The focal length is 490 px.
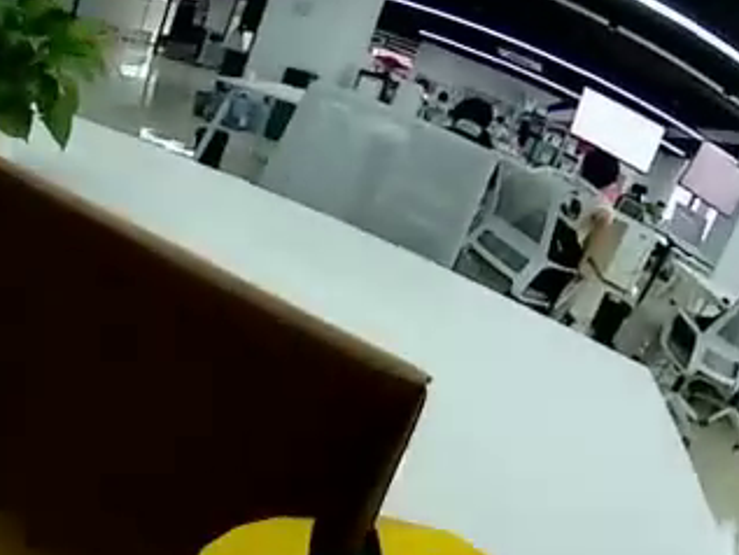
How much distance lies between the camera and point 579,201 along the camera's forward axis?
7.660 feet

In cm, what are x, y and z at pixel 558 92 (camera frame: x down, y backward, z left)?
(-220.0, -525.1, -227.2)

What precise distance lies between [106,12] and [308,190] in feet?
19.03

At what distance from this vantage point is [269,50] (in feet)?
15.62

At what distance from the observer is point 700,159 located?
2.69 metres

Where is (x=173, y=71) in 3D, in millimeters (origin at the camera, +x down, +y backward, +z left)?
(-2488, -5140, 2274)

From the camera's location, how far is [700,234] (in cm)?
295.5

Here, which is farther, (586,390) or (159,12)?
(159,12)

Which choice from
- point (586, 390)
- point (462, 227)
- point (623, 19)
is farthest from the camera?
point (623, 19)

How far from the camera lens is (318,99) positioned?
1.03 m

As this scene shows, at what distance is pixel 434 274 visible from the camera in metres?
0.90

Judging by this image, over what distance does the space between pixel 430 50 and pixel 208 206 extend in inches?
212.11

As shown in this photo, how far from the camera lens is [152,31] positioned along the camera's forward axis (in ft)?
16.51

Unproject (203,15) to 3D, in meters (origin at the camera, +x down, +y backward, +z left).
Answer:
(-3.180, -5.044, 1.911)

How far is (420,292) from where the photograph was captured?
2.620 ft

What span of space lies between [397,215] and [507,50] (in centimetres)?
512.2

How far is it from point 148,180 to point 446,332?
23.05 inches

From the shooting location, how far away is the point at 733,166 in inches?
103.67

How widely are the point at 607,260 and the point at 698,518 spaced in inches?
176.37

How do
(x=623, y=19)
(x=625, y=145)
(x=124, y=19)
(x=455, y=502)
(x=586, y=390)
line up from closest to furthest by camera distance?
(x=455, y=502), (x=586, y=390), (x=625, y=145), (x=623, y=19), (x=124, y=19)

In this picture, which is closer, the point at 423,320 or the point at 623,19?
the point at 423,320

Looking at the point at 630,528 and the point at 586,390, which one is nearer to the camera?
the point at 630,528

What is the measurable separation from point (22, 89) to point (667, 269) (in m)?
4.06
